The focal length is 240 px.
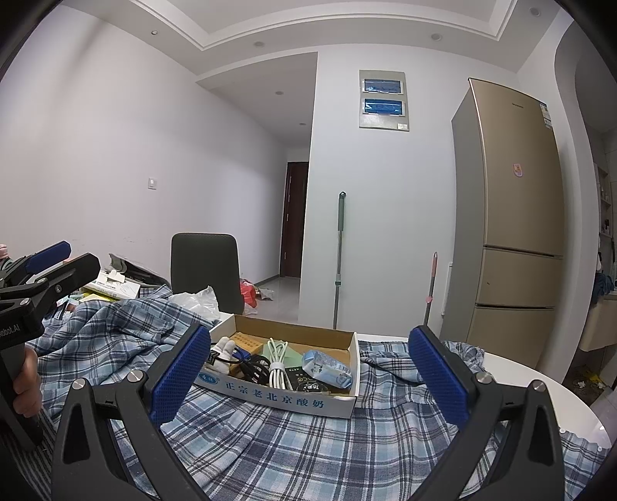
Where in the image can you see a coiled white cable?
(278, 366)

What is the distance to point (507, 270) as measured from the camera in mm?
742

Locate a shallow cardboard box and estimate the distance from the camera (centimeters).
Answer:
(278,393), 24.5 centimeters

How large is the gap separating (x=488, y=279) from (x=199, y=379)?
1.046 m

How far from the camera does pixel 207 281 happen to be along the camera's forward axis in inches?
44.15

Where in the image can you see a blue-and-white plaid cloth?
[309,443]

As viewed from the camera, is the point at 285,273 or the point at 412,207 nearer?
the point at 412,207

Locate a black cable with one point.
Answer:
[255,366]

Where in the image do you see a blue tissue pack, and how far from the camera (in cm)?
(328, 368), 29.5 cm

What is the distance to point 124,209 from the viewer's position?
4.484 ft

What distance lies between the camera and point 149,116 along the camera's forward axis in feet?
4.445

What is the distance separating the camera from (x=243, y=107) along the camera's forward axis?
2498 millimetres

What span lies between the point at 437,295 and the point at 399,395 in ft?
3.980

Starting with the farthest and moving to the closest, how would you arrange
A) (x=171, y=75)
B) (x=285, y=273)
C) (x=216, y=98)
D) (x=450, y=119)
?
(x=285, y=273)
(x=216, y=98)
(x=171, y=75)
(x=450, y=119)

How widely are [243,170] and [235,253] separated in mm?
2103

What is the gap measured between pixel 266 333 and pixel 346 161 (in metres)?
1.261

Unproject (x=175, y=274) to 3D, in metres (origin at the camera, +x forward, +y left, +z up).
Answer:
(1.066, 0.666, -0.089)

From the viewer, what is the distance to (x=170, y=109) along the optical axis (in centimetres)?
154.8

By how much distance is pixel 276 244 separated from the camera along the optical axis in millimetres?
4208

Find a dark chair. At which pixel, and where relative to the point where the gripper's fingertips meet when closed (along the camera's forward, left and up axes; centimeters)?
(204, 266), offset (97.3, 51.0, -0.8)

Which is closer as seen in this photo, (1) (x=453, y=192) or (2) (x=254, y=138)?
(1) (x=453, y=192)

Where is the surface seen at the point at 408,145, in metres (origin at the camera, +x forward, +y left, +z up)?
(1.267, -0.634, 0.697)

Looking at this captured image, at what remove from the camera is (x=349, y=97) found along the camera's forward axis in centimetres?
133.2
